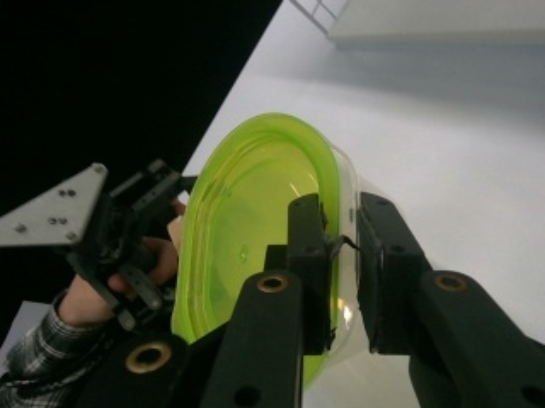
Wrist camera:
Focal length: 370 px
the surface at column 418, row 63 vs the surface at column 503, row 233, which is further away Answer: That would be the surface at column 418, row 63.
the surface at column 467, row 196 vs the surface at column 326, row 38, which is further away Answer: That would be the surface at column 326, row 38.
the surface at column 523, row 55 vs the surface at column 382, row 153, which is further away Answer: That would be the surface at column 382, row 153.
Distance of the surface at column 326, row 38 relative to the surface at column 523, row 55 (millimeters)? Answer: Around 195 millimeters.
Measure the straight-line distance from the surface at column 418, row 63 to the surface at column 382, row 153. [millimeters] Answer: Roughly 70 millimeters.
